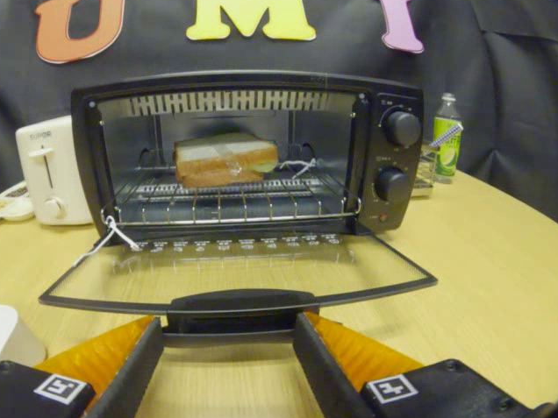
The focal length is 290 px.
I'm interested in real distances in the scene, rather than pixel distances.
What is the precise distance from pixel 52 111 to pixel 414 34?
3.705 feet

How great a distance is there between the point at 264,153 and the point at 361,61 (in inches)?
25.71

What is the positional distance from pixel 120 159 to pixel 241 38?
1.904 ft

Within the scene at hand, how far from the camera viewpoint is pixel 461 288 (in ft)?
0.810

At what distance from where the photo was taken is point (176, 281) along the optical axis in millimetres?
246

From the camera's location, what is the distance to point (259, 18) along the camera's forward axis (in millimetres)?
616

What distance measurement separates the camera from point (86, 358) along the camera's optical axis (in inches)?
3.17

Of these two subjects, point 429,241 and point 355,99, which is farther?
point 429,241

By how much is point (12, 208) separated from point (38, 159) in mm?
179

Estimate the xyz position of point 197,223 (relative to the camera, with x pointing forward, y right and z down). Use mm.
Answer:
(279, -81, 16)

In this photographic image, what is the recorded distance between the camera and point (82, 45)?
50.8cm

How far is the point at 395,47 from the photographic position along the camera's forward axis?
704mm

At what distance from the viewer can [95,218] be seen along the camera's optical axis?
0.244 m

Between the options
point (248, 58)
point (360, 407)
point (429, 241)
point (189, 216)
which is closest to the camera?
point (360, 407)

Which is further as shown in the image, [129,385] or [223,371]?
[223,371]

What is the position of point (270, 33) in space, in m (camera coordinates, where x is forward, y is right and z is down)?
(0.636, 0.000, -0.537)

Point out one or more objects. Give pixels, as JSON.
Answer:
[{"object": "wire rack", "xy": [230, 196]}, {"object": "door handle", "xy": [239, 303]}]

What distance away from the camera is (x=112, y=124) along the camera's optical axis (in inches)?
9.59
